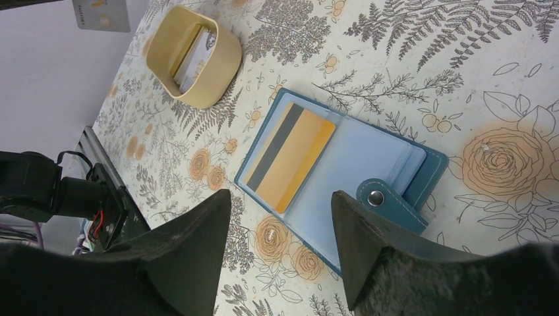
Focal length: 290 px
Question: Suppose the photo fades out column by column, beginning on the left. Is the blue card holder near (401, 207) gone before the middle of the picture? Return JSON.
Answer: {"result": "no"}

Question: If the gripper's shell got scuffed by the white VIP card near (101, 14), which side, right or left in the camera's view, would the scuff least likely be on? Return JSON.
Answer: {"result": "right"}

